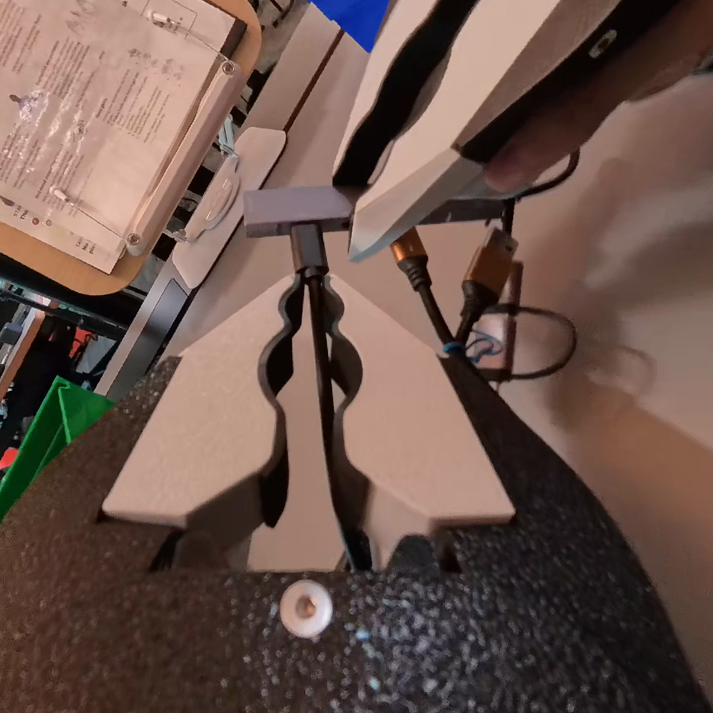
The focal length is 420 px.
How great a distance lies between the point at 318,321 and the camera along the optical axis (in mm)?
132

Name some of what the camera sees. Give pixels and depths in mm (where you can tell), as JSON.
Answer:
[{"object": "hub", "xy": [296, 210], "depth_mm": 155}, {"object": "black cable", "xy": [321, 363]}]

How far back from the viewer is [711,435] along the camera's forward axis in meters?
0.16

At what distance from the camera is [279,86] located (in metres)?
0.55

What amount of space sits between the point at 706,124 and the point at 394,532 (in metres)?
0.23

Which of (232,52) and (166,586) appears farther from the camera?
(232,52)

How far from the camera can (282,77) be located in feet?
1.81

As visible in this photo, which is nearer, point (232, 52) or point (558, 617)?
point (558, 617)

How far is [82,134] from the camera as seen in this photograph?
1.180 ft

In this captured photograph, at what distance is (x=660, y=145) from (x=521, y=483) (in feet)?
0.67

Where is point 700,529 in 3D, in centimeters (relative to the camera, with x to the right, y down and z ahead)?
(10.9, 5.4, 15.6)

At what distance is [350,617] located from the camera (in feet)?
0.17

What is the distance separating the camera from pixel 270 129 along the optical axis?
50.6 cm

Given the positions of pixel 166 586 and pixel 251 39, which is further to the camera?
pixel 251 39

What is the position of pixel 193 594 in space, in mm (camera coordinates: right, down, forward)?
(-21, 29, 52)

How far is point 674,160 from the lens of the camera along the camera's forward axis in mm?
195

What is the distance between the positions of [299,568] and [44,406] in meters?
0.34

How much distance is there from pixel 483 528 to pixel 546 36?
0.11 metres
